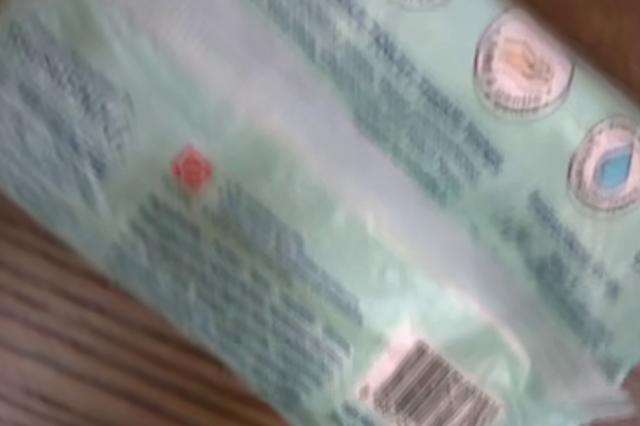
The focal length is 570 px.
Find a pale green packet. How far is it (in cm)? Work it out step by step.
Position in the image: (170, 142)
Edges: (167, 313), (353, 127)
Apparent span = √((353 - 167)² + (313 - 127)²) = 263 px
Actual span ≈ 5.2 cm
Depth = focal length × actual span / apparent span = 570 × 5.2 / 263 = 11.3 cm
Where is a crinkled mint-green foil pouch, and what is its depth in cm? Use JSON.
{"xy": [311, 141], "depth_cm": 10.3}
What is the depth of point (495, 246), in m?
0.106
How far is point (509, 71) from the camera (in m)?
0.097
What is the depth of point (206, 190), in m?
0.106
